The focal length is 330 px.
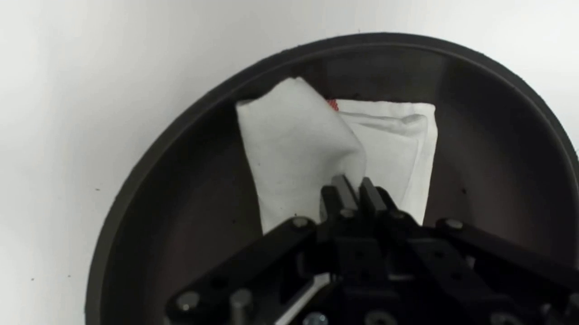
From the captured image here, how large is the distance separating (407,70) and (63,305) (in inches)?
10.86

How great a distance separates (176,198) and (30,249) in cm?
10.2

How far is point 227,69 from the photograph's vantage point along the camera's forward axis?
0.697 feet

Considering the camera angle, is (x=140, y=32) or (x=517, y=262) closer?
(x=517, y=262)

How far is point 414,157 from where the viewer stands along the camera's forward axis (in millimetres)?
203

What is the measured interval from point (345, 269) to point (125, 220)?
0.458 feet

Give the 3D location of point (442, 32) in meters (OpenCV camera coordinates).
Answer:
(0.107, -0.091, 0.231)

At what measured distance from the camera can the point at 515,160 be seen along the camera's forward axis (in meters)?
0.226

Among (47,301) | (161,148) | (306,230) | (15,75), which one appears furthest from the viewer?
(47,301)

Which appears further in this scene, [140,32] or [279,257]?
[140,32]

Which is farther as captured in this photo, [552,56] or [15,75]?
[552,56]

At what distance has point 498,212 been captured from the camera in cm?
24.9

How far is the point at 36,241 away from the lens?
218mm

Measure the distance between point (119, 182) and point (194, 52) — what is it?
0.320ft

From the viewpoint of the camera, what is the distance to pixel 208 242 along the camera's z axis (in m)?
0.234

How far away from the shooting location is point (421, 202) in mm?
214

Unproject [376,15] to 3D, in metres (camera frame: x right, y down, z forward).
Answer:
(0.058, -0.098, 0.220)

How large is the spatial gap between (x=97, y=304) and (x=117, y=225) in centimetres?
4.7

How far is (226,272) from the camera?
94 mm

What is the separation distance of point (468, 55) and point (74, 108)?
23.5 centimetres

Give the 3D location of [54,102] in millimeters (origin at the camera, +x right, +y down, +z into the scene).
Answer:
(-142, -37, 202)

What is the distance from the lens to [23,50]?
7.61 inches

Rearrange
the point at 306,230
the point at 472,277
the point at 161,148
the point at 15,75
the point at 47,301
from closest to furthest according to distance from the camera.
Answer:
the point at 472,277 < the point at 306,230 < the point at 161,148 < the point at 15,75 < the point at 47,301
